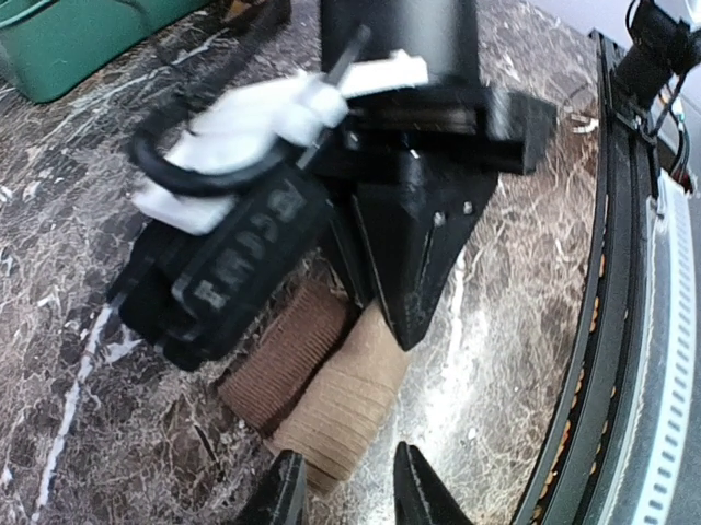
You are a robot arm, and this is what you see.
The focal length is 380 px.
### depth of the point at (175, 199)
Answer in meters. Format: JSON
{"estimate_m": 0.066}

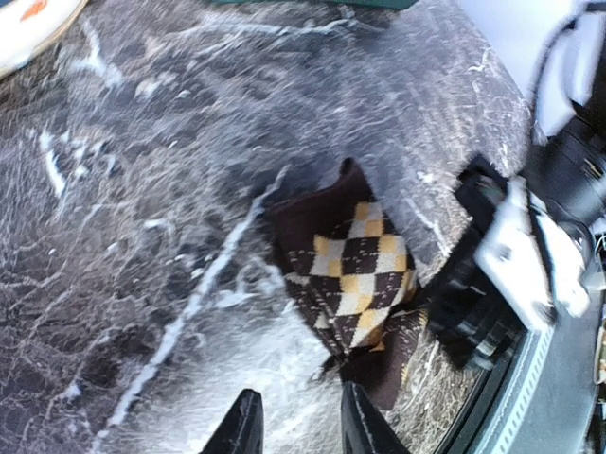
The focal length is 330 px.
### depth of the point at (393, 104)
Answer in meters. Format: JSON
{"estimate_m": 0.263}

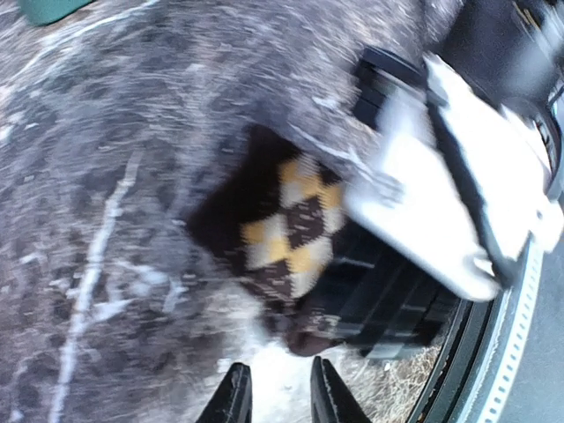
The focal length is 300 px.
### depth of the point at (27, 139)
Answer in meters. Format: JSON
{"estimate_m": 0.137}

